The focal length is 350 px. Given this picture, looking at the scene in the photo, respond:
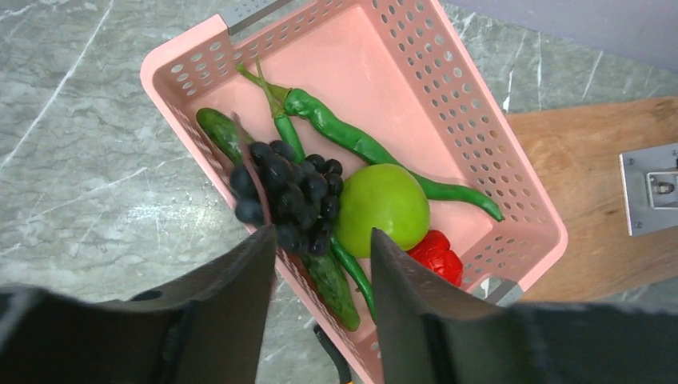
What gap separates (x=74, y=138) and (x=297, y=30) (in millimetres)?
200

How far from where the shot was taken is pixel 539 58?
383mm

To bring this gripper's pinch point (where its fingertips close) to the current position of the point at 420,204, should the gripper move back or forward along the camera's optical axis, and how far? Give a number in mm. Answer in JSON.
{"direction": "forward", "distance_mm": 118}

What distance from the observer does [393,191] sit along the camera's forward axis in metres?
0.262

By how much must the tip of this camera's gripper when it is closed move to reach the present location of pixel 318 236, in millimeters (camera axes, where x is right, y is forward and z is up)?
(-6, 69, -9)

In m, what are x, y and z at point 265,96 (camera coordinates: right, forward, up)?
(-0.065, 0.305, 0.086)

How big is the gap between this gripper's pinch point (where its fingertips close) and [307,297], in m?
0.102

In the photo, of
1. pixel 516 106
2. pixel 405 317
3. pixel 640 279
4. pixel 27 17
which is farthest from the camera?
pixel 640 279

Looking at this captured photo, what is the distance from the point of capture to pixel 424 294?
7.9 cm

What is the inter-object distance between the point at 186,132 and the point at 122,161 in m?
0.101

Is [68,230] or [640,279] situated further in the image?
[640,279]

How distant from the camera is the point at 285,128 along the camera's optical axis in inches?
11.45

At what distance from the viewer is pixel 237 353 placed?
9.2 centimetres

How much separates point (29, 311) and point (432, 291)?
7.1 cm

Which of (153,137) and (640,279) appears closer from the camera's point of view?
(153,137)

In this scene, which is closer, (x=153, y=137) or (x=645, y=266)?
(x=153, y=137)

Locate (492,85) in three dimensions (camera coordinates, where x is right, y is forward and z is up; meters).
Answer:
(0.165, 0.368, 0.117)

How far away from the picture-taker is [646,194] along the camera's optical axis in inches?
15.87

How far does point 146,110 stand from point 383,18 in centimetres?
22.1

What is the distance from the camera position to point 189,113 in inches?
11.30

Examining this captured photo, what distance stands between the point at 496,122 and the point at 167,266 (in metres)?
0.296

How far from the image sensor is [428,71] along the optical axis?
304 millimetres

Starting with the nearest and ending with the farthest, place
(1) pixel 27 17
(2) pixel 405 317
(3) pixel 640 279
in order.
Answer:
(2) pixel 405 317 < (1) pixel 27 17 < (3) pixel 640 279

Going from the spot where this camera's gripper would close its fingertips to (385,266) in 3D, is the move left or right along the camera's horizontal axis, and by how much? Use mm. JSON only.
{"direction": "right", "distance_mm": 20}

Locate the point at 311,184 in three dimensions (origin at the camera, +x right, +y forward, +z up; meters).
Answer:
(-0.016, 0.212, 0.006)

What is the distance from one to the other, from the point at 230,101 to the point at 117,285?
7.04 inches

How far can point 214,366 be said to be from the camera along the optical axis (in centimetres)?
7.5
